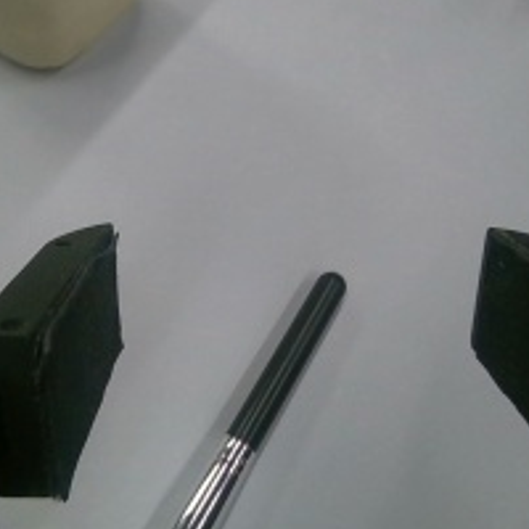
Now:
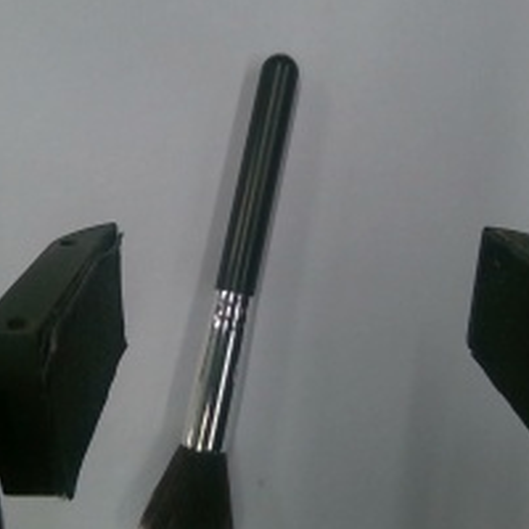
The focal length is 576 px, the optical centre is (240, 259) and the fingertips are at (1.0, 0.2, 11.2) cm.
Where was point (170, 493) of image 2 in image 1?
out of view
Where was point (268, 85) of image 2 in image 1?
[318, 294]
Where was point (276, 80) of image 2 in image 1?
[326, 291]
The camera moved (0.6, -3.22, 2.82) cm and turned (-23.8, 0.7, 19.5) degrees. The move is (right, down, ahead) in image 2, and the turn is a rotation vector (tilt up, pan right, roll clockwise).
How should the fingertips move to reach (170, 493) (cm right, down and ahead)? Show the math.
Same point in image 1: out of view, so can't triangulate
Estimated depth ≈ 16.7 cm
Right of the camera = (x - centre x) · depth / focal length = (170 - 240) · 16.7 / 576 = -2.0 cm
Down from the camera = (y - centre y) · depth / focal length = (493 - 259) · 16.7 / 576 = 6.8 cm
From the fingertips = (right, down, depth) - fingertips = (-2.0, 6.8, 16.7) - (1.0, 0.2, 11.2) = (-3.0, 6.6, 5.5) cm
Would the fingertips close on that exact spot? no
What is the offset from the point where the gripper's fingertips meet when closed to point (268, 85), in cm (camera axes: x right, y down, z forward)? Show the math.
Same point in image 1: (318, 294)
Lens distortion: small
Corrected for the turn = (318, 294) rotated by (23.8, -0.7, -19.5) degrees = (281, 21)
Parallax in y = 21 - 85 = -64 px
Pixels from centre = 21 - 259 = -238 px
Depth = (focal length · move down - pixels from centre · move ahead) / parallax = (576 · (-3.22) - (-238) · 2.82) / (-64) = (-1854.72 - (-671.16)) / (-64) = -1183.56 / (-64) = 18.5 cm
Right of the camera = (x - centre x) · depth / focal length = (268 - 240) · 18.5 / 576 = 0.9 cm
Down from the camera = (y - centre y) · depth / focal length = (85 - 259) · 18.5 / 576 = -5.6 cm
From the fingertips = (right, down, depth) - fingertips = (0.9, -5.6, 18.5) - (1.0, 0.2, 11.2) = (-0.1, -5.8, 7.3) cm
Would the fingertips close on that exact spot? no
